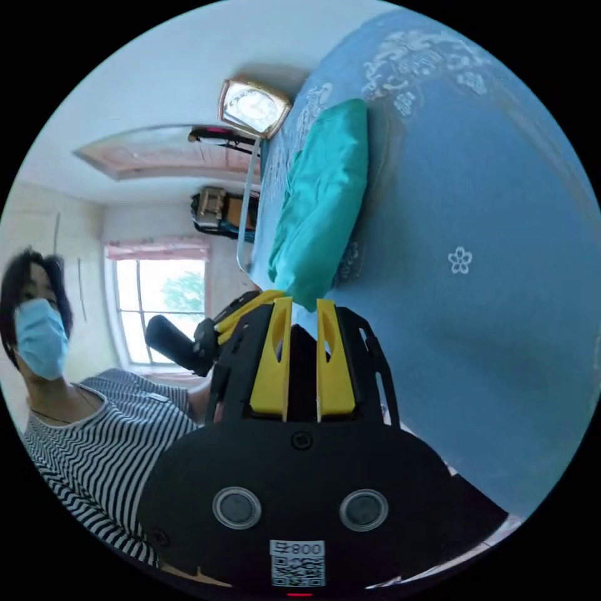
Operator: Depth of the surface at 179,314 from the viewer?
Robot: 3.93 m
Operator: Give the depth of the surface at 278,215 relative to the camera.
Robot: 0.80 m
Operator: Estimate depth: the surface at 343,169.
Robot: 0.27 m
